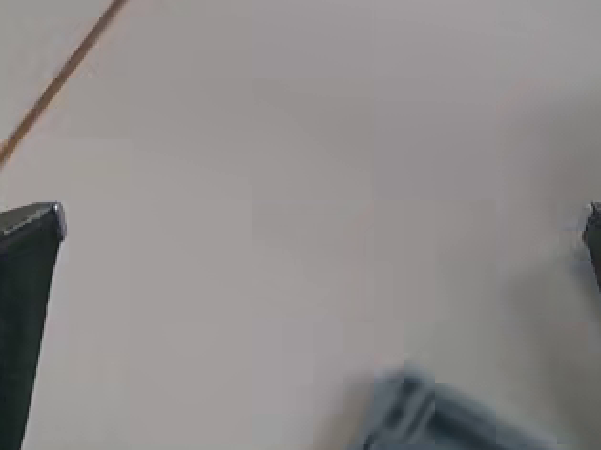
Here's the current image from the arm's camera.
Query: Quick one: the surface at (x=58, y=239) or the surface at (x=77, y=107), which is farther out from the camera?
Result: The surface at (x=77, y=107).
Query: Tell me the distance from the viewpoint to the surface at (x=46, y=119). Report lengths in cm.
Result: 21.0 cm.
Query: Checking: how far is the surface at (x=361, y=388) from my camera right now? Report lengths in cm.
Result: 19.3 cm.
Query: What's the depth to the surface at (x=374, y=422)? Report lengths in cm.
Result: 19.2 cm.
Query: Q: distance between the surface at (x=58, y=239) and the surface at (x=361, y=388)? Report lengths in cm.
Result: 11.1 cm.
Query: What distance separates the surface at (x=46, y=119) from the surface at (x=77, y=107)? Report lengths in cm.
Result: 0.9 cm.
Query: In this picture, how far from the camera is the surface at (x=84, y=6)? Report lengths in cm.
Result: 22.1 cm.
